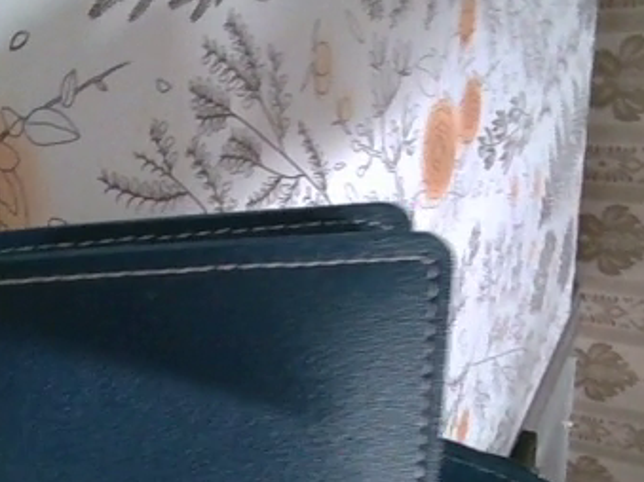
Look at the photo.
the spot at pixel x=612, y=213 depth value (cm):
68.3
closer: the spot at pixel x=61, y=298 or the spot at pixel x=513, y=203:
spot at pixel x=61, y=298
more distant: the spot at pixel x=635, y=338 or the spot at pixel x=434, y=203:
spot at pixel x=635, y=338
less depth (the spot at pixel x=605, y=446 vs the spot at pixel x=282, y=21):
spot at pixel x=282, y=21
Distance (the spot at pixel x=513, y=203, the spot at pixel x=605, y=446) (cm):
45.2
